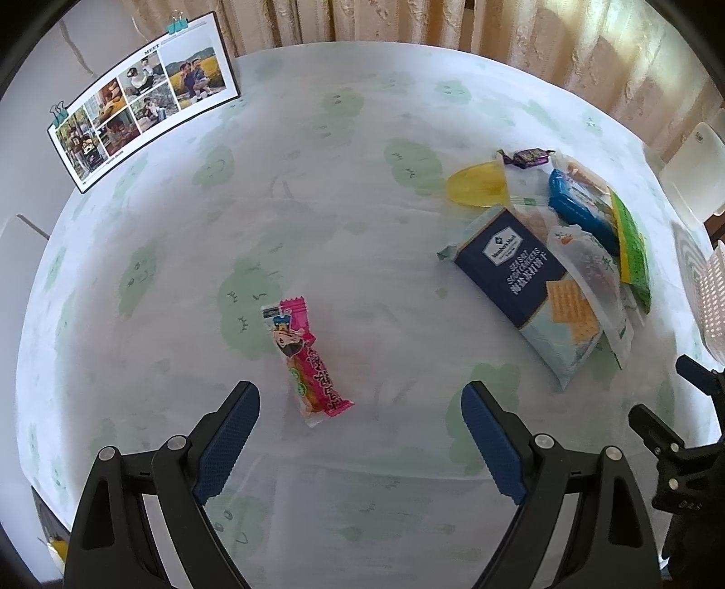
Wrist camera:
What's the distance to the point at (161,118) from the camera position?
around 22.9 cm
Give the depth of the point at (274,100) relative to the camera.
around 24.7 cm
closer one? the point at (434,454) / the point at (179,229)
the point at (434,454)
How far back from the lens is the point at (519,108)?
around 23.8 cm
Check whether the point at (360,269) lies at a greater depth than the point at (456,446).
yes
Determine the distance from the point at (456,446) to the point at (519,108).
around 36.9 cm
